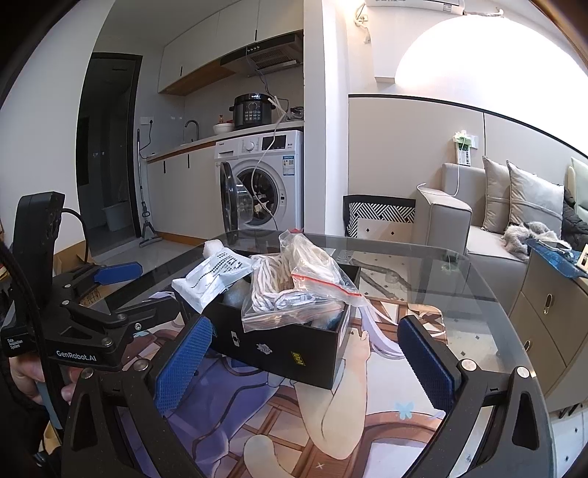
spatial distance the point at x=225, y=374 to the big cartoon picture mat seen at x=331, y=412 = 11 centimeters
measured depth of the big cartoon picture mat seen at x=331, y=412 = 16 centimeters
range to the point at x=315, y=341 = 16 centimeters
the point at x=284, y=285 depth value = 20 centimeters
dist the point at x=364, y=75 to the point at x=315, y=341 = 186 centimeters
